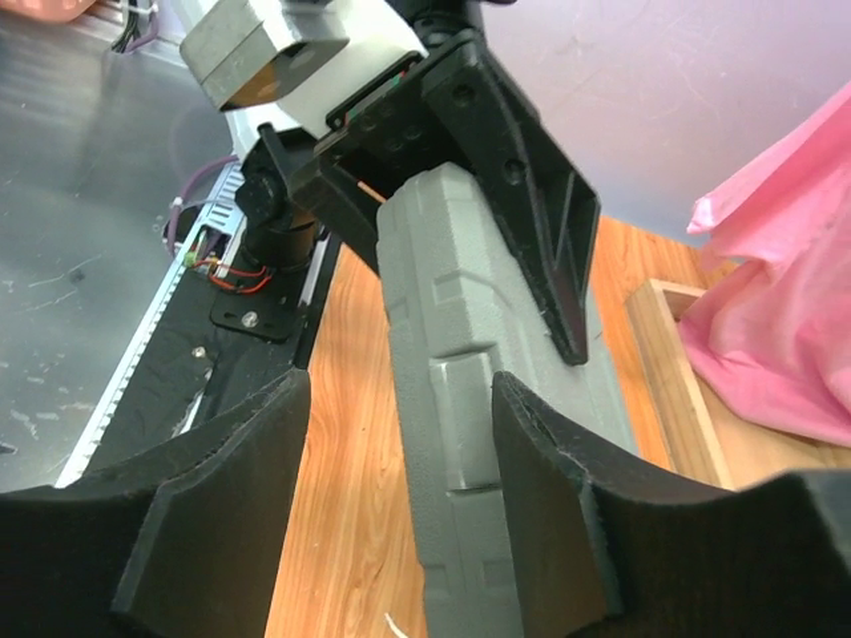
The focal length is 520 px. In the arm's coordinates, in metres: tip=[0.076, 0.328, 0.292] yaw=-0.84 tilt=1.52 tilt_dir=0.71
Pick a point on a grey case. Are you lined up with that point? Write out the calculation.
Grey case: pixel (462, 311)
Where the gripper would land, going straight down: (274, 572)
Offset right in the picture ~ 0.019 m
Offset up in the picture ~ 0.029 m
Picture right, in the arm's axes = (cos(yaw), sin(yaw)) = (cos(-0.84), sin(-0.84)) = (0.667, -0.745)
Picture up, in the arm's axes = (-sin(yaw), cos(yaw)) = (0.745, 0.667)
Move = offset right * picture right + offset up * picture up = 0.019 * (0.667, -0.745) + 0.029 * (0.745, 0.667) = (0.034, 0.005) m
Goal = tip + move = (0.076, 0.328) + (0.034, 0.005) = (0.110, 0.333) m
Distance to move = sqrt(0.034**2 + 0.005**2) = 0.034 m
Lined up (within 0.02 m)? 0.034 >= 0.02, so no
